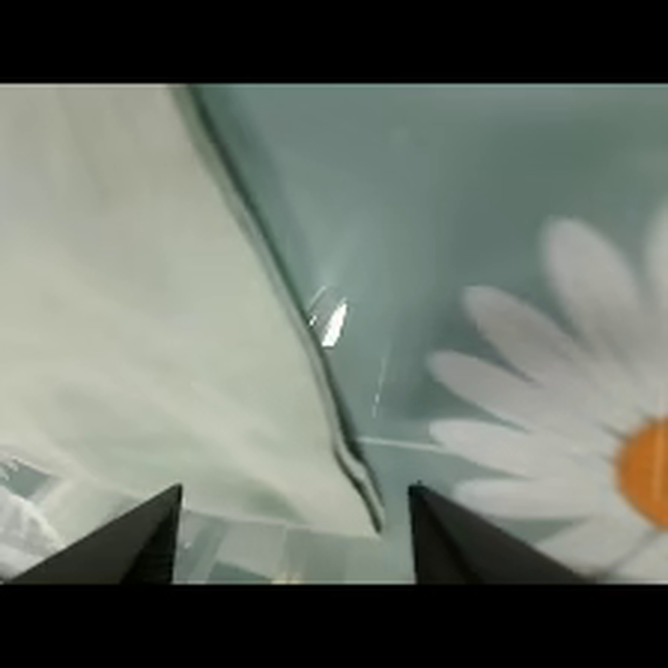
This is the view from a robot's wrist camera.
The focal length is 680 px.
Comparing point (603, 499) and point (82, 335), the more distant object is point (82, 335).
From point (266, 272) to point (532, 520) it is 4.2 in.
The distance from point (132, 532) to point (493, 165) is 4.4 in.
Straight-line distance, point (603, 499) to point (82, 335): 6.9 in.
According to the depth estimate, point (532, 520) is 7.9 in from the camera.
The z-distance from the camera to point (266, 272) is 7.1 in.
